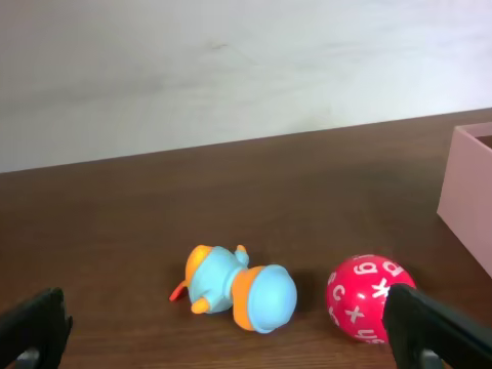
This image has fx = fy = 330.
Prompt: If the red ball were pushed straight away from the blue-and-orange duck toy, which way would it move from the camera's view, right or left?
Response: Right.

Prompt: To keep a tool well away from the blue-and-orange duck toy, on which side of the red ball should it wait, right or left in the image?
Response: Right.

